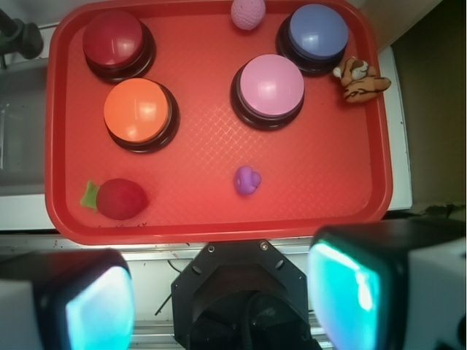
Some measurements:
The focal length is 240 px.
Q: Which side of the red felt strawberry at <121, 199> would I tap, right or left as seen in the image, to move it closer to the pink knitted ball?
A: left
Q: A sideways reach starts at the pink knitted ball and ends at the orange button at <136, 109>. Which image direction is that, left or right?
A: left
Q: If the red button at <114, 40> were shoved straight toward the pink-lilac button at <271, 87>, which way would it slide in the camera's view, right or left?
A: right
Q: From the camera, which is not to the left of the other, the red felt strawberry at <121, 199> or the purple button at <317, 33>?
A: the purple button
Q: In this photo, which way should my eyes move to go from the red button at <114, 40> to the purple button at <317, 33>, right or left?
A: right
